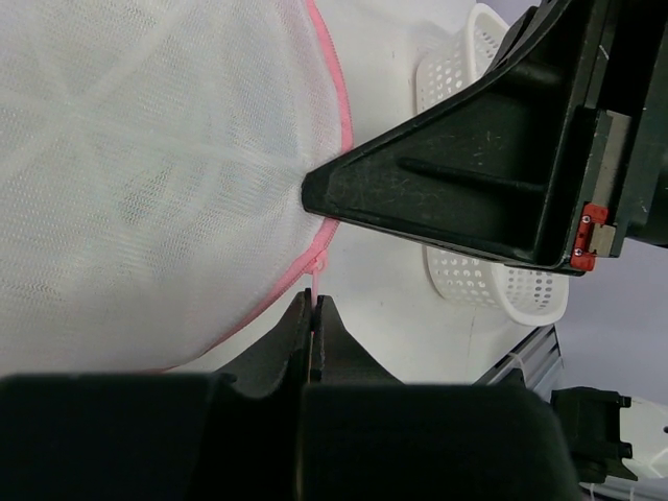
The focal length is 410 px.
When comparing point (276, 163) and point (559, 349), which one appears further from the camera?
point (559, 349)

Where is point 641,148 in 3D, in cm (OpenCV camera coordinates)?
(9.2, -3.1, 12.0)

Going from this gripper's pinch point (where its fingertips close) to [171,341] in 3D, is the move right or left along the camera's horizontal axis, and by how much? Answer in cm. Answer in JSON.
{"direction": "left", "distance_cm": 4.3}

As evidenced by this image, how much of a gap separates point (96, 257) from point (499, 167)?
0.128 meters

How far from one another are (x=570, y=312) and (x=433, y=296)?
1.258ft

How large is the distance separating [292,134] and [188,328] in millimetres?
69

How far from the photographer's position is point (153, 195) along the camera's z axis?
110 mm

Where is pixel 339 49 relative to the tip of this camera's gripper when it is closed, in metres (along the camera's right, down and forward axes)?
(0.013, -0.216, 0.246)

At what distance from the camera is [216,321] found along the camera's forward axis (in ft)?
0.420

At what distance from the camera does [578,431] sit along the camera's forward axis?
0.406m

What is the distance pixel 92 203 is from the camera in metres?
0.103

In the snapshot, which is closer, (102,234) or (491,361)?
(102,234)

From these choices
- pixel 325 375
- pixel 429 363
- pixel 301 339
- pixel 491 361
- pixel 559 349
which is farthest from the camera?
pixel 559 349

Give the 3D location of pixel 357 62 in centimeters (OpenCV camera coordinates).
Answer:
(2.5, -19.4, 41.2)

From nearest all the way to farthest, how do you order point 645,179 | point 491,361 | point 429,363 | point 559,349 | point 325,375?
point 325,375, point 645,179, point 429,363, point 491,361, point 559,349

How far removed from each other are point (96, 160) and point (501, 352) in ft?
1.873

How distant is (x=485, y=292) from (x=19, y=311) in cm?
37.6

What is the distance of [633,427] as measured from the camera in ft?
1.260

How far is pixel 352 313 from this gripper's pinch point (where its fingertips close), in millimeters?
216

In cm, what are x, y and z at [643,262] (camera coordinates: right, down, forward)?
(46.7, 1.4, 60.7)

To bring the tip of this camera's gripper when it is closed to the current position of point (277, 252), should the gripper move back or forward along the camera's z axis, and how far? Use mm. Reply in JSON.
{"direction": "back", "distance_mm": 19}

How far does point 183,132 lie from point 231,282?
4.5 cm

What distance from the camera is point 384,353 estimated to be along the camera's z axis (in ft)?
1.268

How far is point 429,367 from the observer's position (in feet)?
1.430

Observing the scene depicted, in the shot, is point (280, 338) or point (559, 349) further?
point (559, 349)

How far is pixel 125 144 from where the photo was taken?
4.17 inches

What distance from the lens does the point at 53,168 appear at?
9.8 cm
